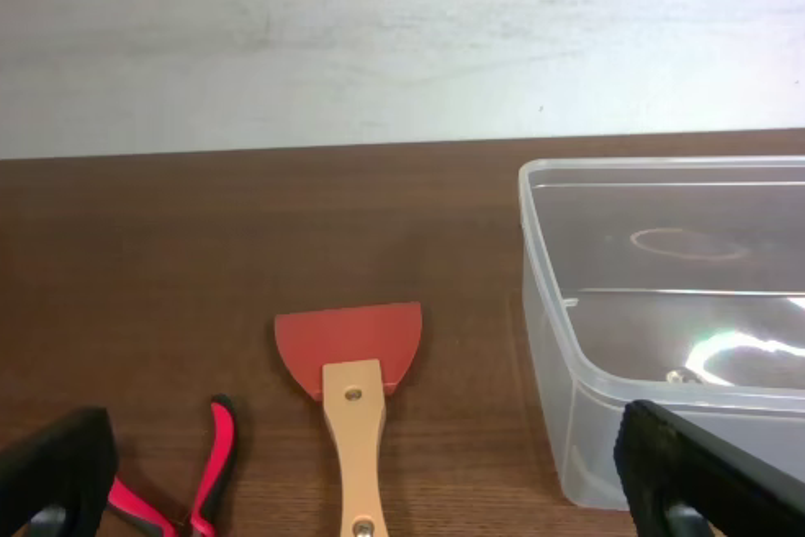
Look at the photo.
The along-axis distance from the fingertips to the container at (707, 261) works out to 0.233 meters.
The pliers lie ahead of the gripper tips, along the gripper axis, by 0.100 meters.
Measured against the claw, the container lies right.
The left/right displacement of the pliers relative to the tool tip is 0.114 meters left.
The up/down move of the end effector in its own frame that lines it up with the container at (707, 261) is 0.089 meters down.
